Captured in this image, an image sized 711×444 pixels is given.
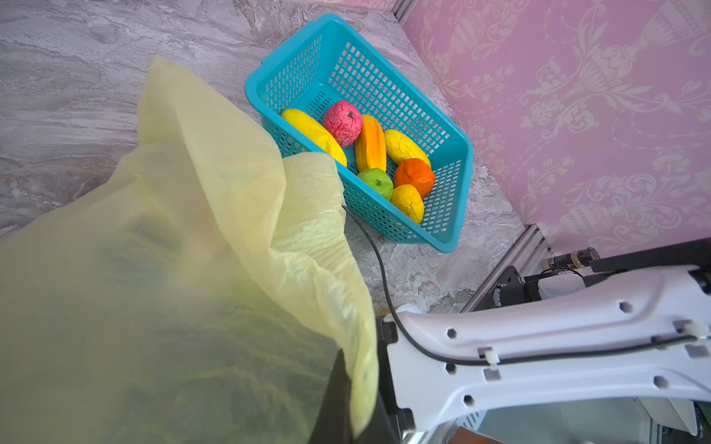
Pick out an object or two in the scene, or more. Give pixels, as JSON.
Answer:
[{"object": "teal mesh basket", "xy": [293, 50]}]

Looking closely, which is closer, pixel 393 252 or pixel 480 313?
pixel 480 313

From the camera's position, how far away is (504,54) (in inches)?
25.23

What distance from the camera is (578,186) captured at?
61.9cm

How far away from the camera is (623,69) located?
1.659ft

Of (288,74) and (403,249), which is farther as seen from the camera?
(403,249)

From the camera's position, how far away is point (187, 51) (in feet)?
1.276

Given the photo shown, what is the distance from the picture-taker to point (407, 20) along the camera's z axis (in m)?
0.789

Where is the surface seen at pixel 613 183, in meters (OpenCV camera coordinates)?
(0.598, -0.074, 0.572)

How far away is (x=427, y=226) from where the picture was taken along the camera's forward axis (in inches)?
16.56

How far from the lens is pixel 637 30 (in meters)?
0.479

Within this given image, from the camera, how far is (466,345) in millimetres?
158

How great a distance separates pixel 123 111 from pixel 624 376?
0.522m

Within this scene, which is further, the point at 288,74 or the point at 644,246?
the point at 644,246

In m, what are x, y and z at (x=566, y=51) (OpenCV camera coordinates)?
(0.478, -0.348, 0.557)

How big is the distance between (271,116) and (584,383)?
0.343m

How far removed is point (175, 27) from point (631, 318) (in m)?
0.604

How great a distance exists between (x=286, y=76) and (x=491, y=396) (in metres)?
0.408
